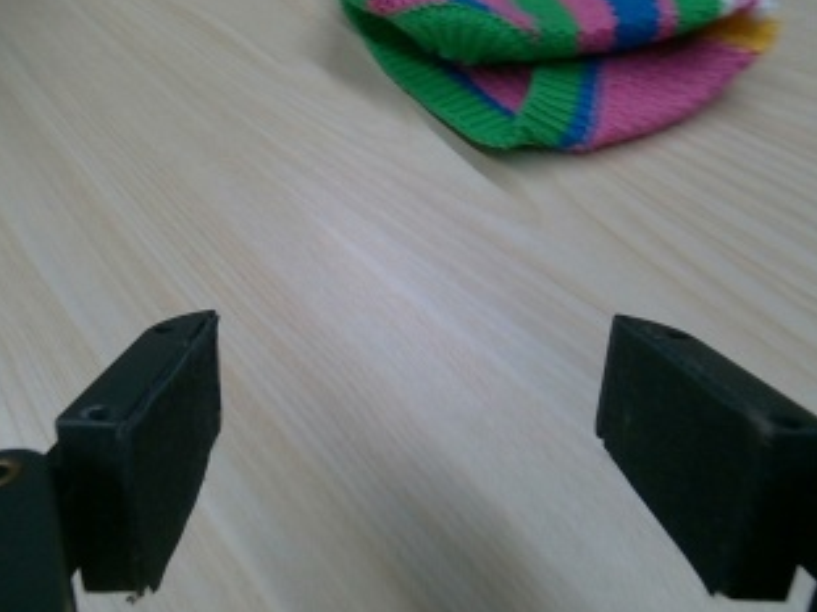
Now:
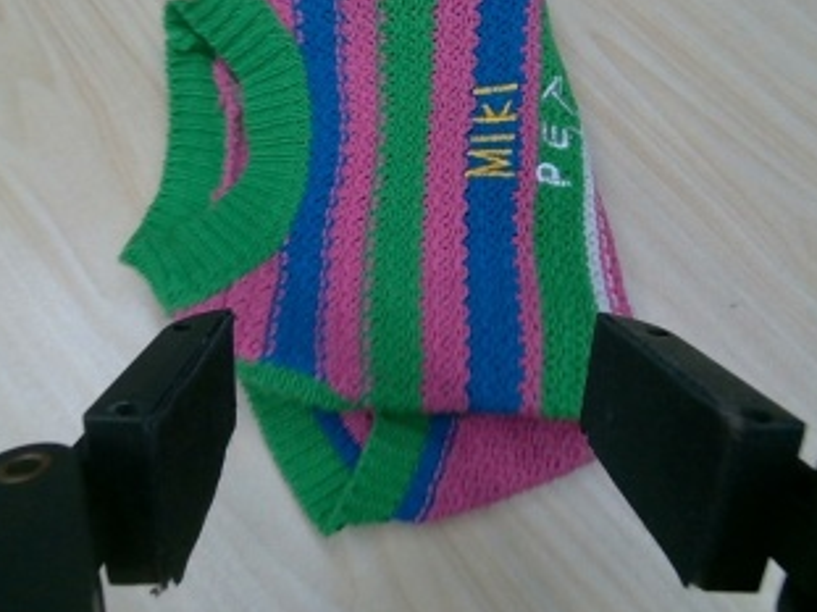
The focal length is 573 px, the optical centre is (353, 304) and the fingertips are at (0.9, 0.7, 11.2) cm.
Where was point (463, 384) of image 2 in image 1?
[608, 11]
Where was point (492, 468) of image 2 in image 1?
[638, 107]
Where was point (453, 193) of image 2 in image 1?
out of view
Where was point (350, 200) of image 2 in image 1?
out of view
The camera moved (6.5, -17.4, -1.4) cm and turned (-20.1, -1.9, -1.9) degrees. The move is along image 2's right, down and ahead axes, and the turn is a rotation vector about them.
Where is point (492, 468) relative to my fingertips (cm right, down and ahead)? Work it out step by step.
Same point in image 1: (638, 107)
Lens distortion: small
With the camera's turn undone = (638, 107) rotated by (20.1, 1.9, 1.9) degrees = (739, -155)
Parallax in y = -155 - 468 = -623 px
Pixels from centre = -155 - 304 = -459 px
Depth = (focal length * move down - pixels from centre * move ahead) / parallax = (573 * (-17.4) - (-459) * (-1.4)) / (-623) = (-9970.2 - 642.6) / (-623) = -10612.8 / (-623) = 17.0 cm
Right of the camera = (x - centre x) * depth / focal length = (492 - 353) * 17.0 / 573 = 4.1 cm
Down from the camera = (y - centre y) * depth / focal length = (468 - 304) * 17.0 / 573 = 4.9 cm
From the fingertips = (right, down, depth) - fingertips = (4.1, 4.9, 17.0) - (0.9, 0.7, 11.2) = (3.2, 4.2, 5.8) cm
Between the fingers? no
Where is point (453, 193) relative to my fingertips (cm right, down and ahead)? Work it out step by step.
Same point in image 1: out of view, so can't triangulate
Estimated depth ≈ 17.8 cm
Right of the camera = (x - centre x) * depth / focal length = (453 - 353) * 17.8 / 573 = 3.1 cm
Down from the camera = (y - centre y) * depth / focal length = (193 - 304) * 17.8 / 573 = -3.4 cm
From the fingertips = (right, down, depth) - fingertips = (3.1, -3.4, 17.8) - (0.9, 0.7, 11.2) = (2.2, -4.1, 6.6) cm
Between the fingers? no
